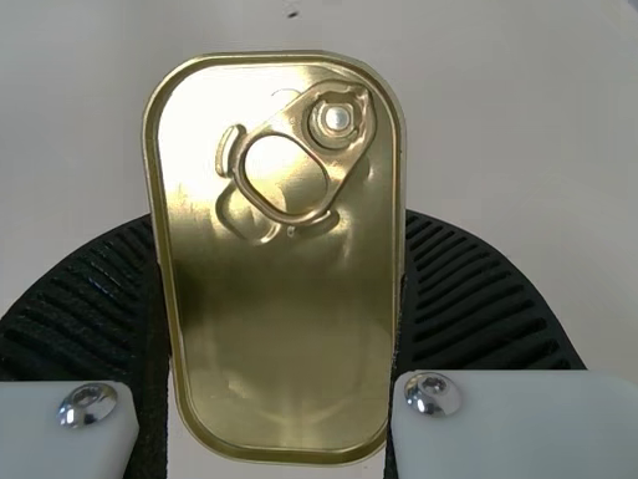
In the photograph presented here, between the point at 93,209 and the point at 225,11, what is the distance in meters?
0.178

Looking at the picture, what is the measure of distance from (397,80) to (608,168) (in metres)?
0.146

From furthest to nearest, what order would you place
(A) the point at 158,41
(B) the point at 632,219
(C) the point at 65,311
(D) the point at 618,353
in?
(A) the point at 158,41, (B) the point at 632,219, (D) the point at 618,353, (C) the point at 65,311

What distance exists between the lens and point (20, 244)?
30.2 centimetres

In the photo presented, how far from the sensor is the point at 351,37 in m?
0.347

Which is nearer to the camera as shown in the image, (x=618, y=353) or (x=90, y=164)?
(x=618, y=353)

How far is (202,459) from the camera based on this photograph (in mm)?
254

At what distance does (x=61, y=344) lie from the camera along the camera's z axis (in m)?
0.080

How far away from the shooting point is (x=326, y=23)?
0.354 m

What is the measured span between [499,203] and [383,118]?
227 millimetres

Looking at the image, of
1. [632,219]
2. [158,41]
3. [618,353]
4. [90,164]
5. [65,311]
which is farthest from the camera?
[158,41]

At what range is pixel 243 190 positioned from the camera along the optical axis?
0.314 ft

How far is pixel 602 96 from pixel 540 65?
46 millimetres

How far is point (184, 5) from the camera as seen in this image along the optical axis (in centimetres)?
36.7

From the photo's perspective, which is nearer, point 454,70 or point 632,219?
point 632,219

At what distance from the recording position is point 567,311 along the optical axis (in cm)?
27.0

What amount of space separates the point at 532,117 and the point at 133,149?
10.43 inches

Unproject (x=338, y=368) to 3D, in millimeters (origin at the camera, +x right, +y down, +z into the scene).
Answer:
(4, 27, 103)

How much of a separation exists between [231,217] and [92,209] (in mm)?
247

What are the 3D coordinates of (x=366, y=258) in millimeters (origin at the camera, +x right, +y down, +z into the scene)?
(9, 4, 97)

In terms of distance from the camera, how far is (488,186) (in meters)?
0.300

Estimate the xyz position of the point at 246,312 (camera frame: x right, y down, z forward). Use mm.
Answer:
(-15, 15, 102)

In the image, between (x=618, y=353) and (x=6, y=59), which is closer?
(x=618, y=353)
